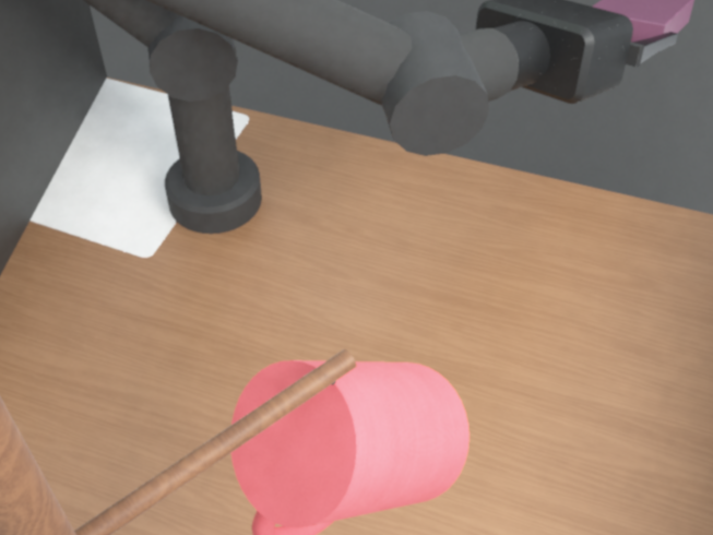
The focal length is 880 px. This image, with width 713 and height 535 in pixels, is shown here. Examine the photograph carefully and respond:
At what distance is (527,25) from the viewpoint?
2.167 feet

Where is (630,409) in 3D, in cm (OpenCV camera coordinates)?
(21.1, 11.0, 69.2)

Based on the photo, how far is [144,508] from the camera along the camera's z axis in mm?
300

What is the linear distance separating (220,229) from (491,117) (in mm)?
581

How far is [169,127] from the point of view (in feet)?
2.96

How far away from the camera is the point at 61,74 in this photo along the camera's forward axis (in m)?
0.84

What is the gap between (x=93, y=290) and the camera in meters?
0.76

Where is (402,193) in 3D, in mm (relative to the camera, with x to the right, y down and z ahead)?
(44, -71, 843)

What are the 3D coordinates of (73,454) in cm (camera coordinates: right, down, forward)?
(-21.5, 14.2, 65.7)

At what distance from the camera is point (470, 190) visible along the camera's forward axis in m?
0.85

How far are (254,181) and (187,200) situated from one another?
64 millimetres

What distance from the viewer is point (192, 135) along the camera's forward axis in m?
0.73

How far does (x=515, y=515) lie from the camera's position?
633mm

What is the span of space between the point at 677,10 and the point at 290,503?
23.78 inches

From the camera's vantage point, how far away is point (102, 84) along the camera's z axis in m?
0.94
